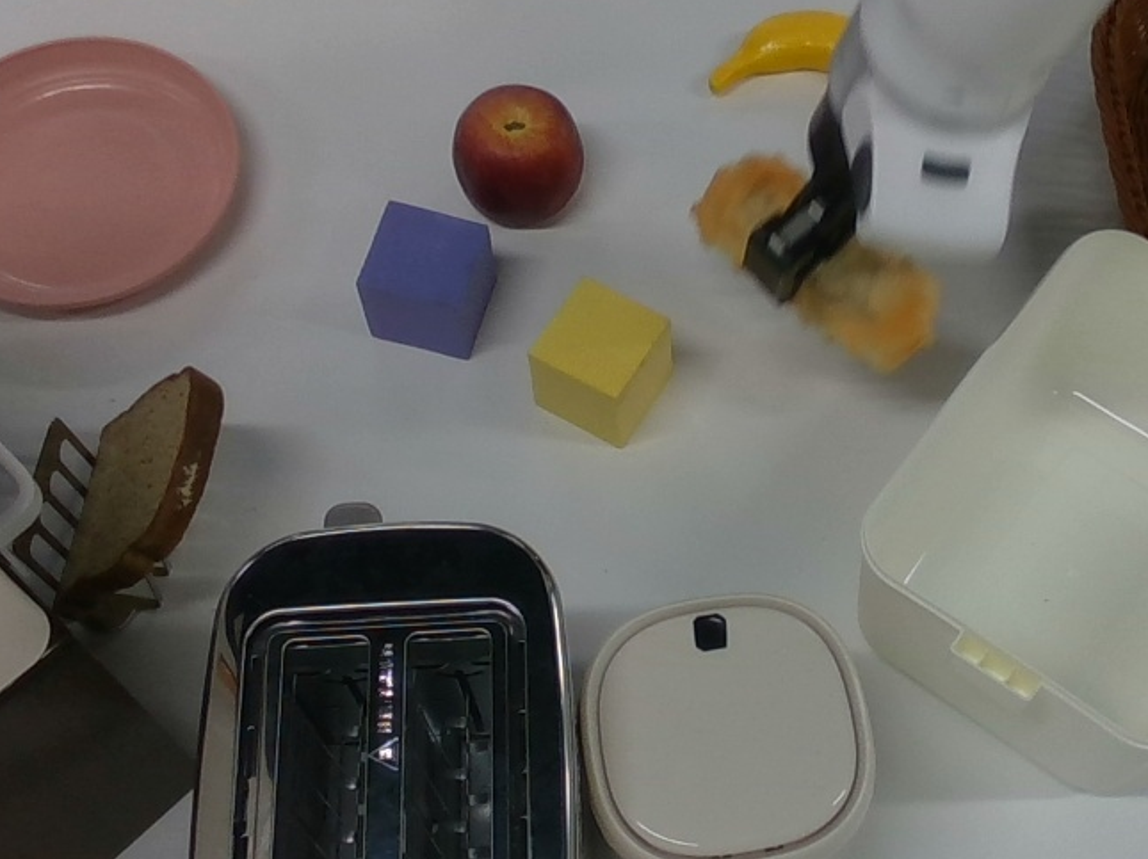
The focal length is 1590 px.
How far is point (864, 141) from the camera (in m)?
0.679
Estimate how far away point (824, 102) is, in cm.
74.0
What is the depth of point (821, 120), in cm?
74.1
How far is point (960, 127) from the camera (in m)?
0.670
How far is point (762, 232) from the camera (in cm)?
77.1
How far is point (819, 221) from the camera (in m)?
0.782
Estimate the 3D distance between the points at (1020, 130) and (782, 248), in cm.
13.9
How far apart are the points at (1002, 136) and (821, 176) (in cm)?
10.6
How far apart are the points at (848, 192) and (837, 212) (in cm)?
2.1
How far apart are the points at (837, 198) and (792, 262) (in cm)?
3.8
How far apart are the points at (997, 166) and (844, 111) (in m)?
0.071
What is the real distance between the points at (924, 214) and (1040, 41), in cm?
8.9
